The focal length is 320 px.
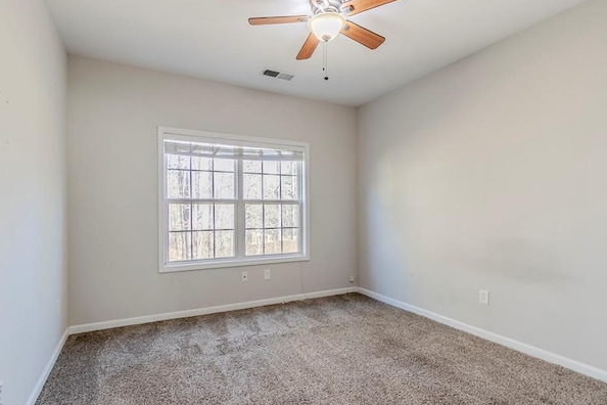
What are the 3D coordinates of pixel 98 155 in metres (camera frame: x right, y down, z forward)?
(-2.07, -0.47, 3.24)

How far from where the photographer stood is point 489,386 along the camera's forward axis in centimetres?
222

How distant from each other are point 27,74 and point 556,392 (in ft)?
12.9

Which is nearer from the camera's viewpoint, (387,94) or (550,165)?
(550,165)

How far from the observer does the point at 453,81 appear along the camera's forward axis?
3389 millimetres

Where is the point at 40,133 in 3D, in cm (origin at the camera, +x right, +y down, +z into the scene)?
(-183, -48, 221)

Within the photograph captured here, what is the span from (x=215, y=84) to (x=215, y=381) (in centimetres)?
312

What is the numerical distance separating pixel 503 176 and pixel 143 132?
3569 mm

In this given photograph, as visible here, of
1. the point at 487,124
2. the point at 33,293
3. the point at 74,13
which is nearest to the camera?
the point at 33,293

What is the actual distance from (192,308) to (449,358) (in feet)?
8.67

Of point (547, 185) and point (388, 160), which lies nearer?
point (547, 185)

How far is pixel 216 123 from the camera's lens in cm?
384

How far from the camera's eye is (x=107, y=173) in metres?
3.28

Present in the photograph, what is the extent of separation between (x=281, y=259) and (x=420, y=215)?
70.9 inches

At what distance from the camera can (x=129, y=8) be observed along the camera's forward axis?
2.43 metres

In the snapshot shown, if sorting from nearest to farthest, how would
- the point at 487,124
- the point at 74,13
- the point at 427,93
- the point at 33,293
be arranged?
1. the point at 33,293
2. the point at 74,13
3. the point at 487,124
4. the point at 427,93

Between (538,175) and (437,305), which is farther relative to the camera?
(437,305)

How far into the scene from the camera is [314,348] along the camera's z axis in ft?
9.30

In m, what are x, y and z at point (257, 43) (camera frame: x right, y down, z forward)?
(-0.43, -1.45, 2.97)

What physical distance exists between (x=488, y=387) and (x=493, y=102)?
92.6 inches

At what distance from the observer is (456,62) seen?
3.35 m

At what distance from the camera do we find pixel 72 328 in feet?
10.1

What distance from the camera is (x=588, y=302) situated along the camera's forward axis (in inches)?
94.5
